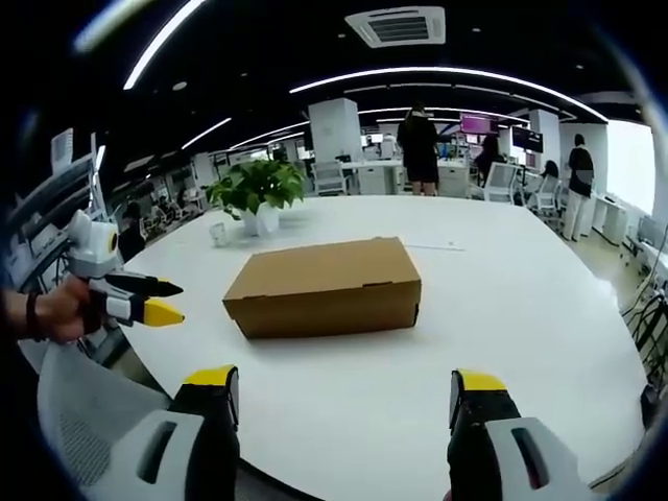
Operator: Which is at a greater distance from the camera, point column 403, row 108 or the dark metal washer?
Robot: No dark metal washer in view, so I can't say.
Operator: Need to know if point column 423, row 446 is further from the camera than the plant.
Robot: no
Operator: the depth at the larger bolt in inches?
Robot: The camera can't see the larger bolt from here.
